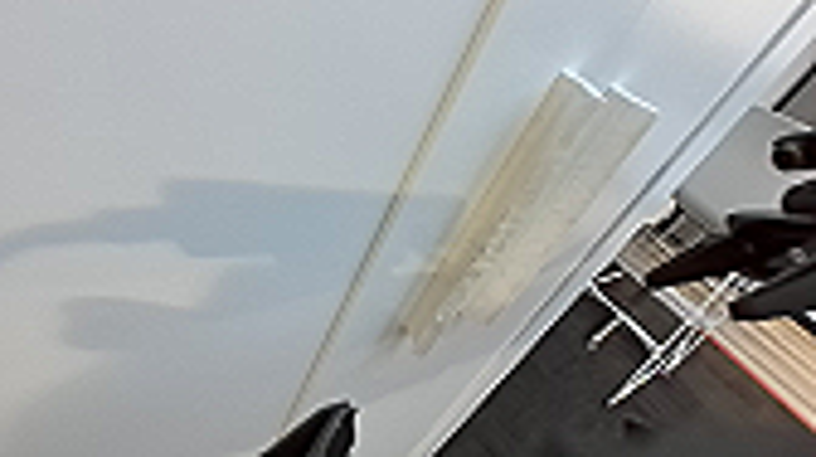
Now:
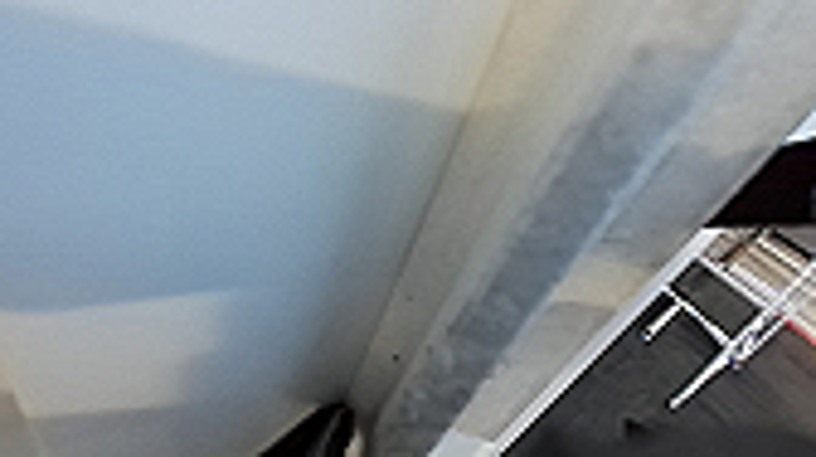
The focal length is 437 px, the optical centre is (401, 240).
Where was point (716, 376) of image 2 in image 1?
[649, 382]
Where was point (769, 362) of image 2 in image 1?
[693, 372]
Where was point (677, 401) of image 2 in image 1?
[614, 400]
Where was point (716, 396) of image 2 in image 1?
[647, 398]
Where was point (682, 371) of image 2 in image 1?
[618, 375]
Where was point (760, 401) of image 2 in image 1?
[683, 403]
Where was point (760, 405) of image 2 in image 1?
[682, 407]
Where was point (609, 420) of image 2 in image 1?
[556, 414]
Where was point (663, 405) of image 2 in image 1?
[600, 403]
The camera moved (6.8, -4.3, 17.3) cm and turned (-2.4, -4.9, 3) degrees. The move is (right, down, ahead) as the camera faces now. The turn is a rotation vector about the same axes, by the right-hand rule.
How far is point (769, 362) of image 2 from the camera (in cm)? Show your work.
In image 1: (693, 372)
Lens distortion: small
Without the rotation = (693, 372) rotated by (2.4, 4.9, -3) degrees = (753, 343)
Shift in y = 343 - 362 = -19 px
Pixels from centre = 343 - 240 = 103 px
Depth = (focal length * move down - pixels from centre * move ahead) / shift = (437 * (-4.3) - 103 * 17.3) / (-19) = (-1879.1 - 1781.9) / (-19) = -3661 / (-19) = 192.7 cm
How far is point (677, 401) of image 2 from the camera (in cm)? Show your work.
In image 1: (614, 400)
Lens distortion: small
Without the rotation = (614, 400) rotated by (2.4, 4.9, -3) degrees = (667, 374)
Shift in y = 374 - 401 = -27 px
Pixels from centre = 374 - 240 = 134 px
Depth = (focal length * move down - pixels from centre * move ahead) / shift = (437 * (-4.3) - 134 * 17.3) / (-27) = (-1879.1 - 2318.2) / (-27) = -4197.3 / (-27) = 155.5 cm
